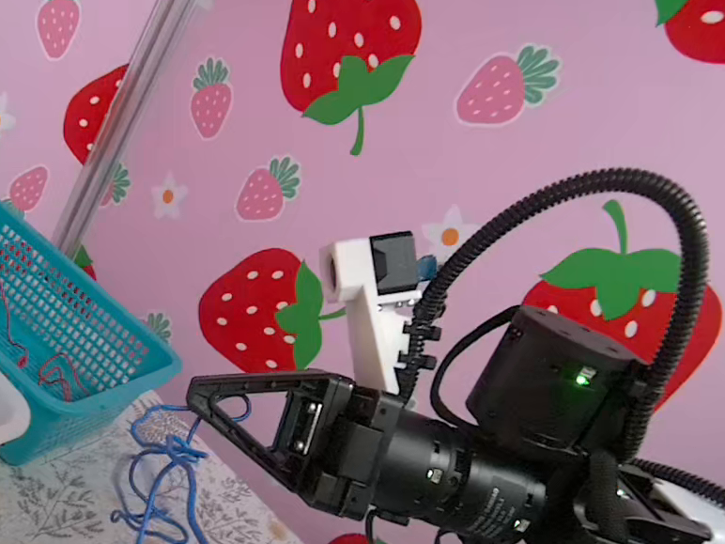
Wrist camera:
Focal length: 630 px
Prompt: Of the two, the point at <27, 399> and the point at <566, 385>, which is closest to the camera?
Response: The nearer one is the point at <566, 385>.

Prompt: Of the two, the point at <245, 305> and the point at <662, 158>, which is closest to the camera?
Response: The nearer one is the point at <662, 158>.

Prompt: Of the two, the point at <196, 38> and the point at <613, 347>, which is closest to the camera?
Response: The nearer one is the point at <613, 347>.

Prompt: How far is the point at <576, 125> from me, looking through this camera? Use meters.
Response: I'd estimate 0.780 m.

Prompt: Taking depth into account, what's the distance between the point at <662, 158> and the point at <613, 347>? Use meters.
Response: The distance is about 0.419 m.

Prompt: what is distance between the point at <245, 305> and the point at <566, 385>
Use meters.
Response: About 0.581 m apart.

